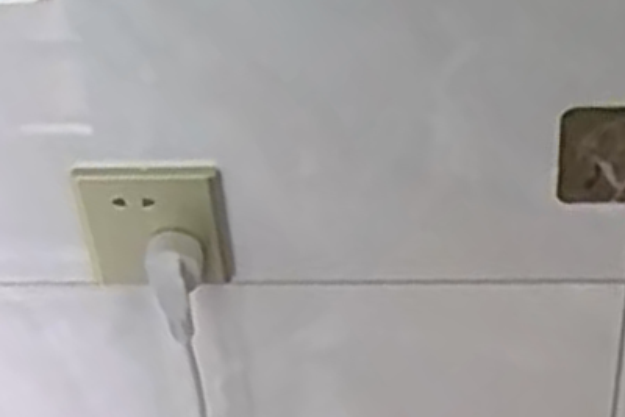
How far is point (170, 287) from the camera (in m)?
0.67
